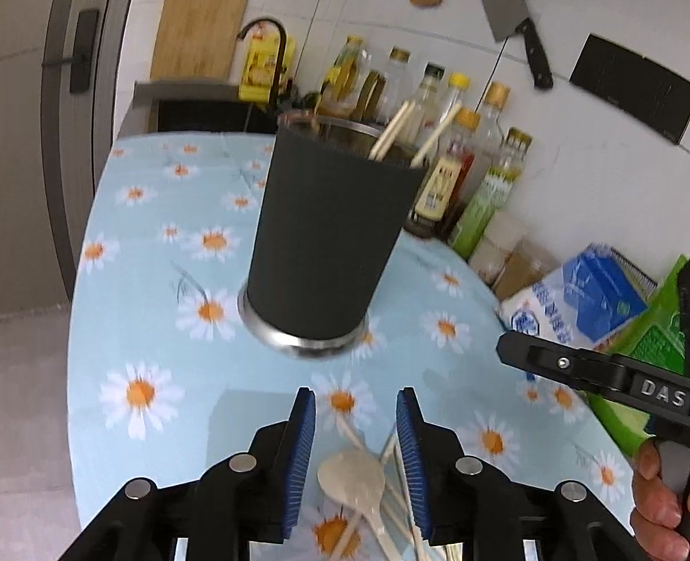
point-to-point distance the dark utensil cup at (328, 239)–the blue-white bag at (572, 301) (inches)	11.7
the dark utensil cup at (328, 239) depth from viewpoint (inches)	8.6
the black tap at (281, 52) depth (inches)	33.4
lens-to-green pack at (657, 341) distance (inches)	10.2
the blue-white bag at (572, 301) observed depth (inches)	13.4
